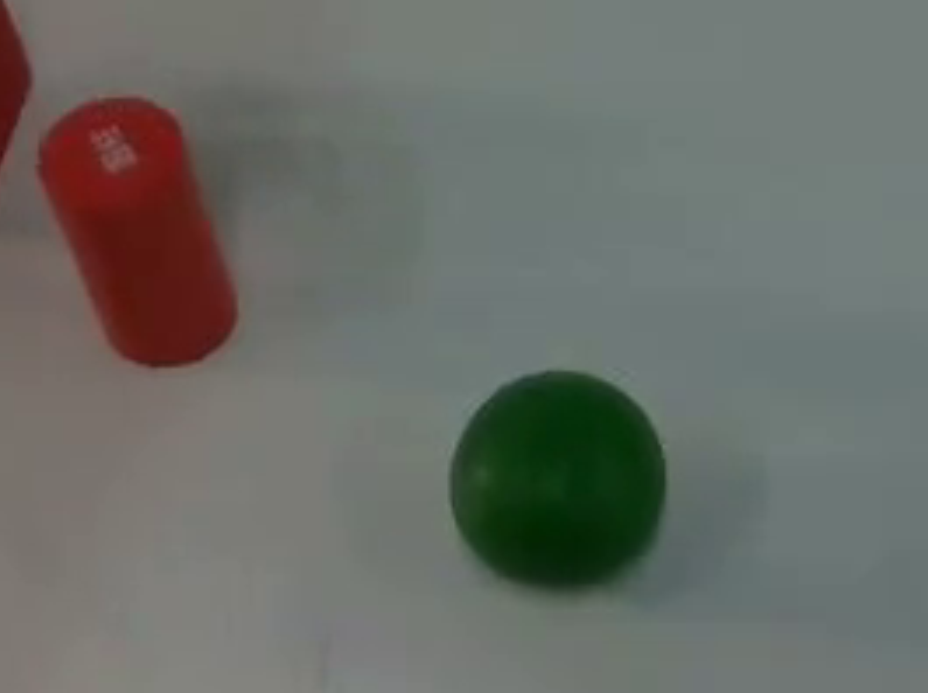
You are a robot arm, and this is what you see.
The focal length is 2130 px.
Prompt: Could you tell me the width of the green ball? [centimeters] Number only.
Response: 4.2

